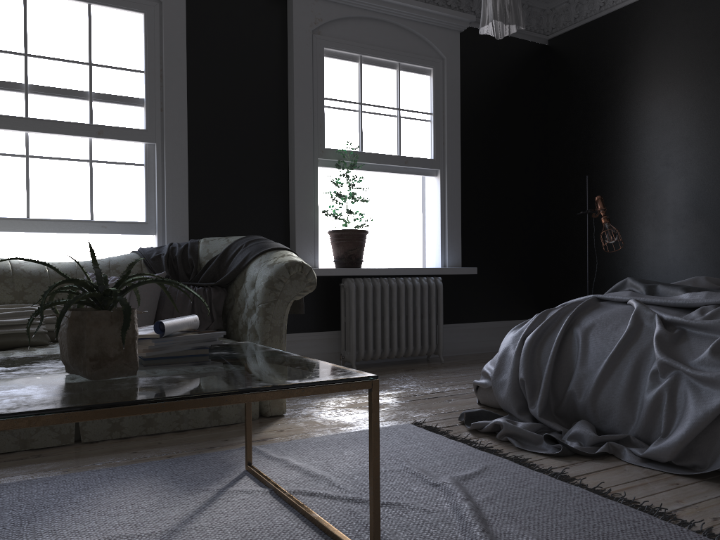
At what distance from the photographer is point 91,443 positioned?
3196 millimetres

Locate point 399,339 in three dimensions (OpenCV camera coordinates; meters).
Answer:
(0.37, 0.54, 5.82)

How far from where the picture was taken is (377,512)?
1772mm

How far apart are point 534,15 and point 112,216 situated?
16.6 feet

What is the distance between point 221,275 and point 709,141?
14.5 feet

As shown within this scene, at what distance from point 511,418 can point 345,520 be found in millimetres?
1614

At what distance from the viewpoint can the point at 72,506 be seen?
2.30 meters

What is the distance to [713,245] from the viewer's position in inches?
217

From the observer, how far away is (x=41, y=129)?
177 inches

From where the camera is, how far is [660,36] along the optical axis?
19.5 ft

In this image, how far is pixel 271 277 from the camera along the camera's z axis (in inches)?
148

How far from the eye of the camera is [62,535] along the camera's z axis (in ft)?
6.70

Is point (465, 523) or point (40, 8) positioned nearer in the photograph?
point (465, 523)

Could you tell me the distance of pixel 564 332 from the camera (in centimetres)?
347

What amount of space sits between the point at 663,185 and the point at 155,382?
5.59 m

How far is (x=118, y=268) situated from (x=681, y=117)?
199 inches

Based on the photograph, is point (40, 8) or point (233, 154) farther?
point (233, 154)

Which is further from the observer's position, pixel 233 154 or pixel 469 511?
pixel 233 154

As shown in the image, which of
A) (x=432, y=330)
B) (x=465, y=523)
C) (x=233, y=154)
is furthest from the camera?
(x=432, y=330)

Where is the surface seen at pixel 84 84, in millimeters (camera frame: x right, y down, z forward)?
(-2062, -1481, 4670)

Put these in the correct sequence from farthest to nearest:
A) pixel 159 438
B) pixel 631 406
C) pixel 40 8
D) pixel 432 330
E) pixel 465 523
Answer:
pixel 432 330 → pixel 40 8 → pixel 159 438 → pixel 631 406 → pixel 465 523

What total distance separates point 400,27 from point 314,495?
4.96 metres

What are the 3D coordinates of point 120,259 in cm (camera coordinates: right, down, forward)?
(-167, -16, 434)
